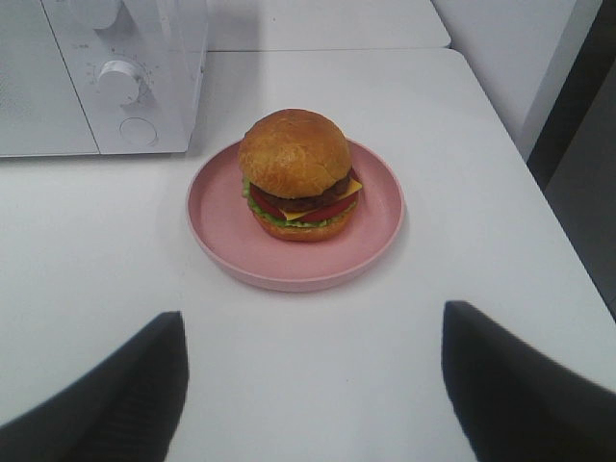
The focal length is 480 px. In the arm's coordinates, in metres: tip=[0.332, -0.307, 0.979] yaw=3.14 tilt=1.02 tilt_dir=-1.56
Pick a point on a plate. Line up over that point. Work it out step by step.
Plate: at (222, 220)
Going straight down, the gripper lands: below the picture
Gap right in the picture ≈ -0.078 m
Gap up in the picture ≈ 0.233 m
Picture right, in the arm's axes = (cos(yaw), sin(yaw)) = (cos(3.14), sin(3.14)) = (-1.000, 0.002)
Picture up, in the arm's axes = (-sin(yaw), cos(yaw)) = (-0.002, -1.000)
Move = gap right × picture right + gap up × picture up = -0.078 × (-1.000, 0.002) + 0.233 × (-0.002, -1.000) = (0.078, -0.233) m
Target = tip + move = (0.332, -0.307) + (0.078, -0.233) = (0.410, -0.540) m
Length of the move = √(0.078² + (-0.233)²) = 0.246 m
Lined up already (within 0.02 m)? 0.246 ≥ 0.02, so no
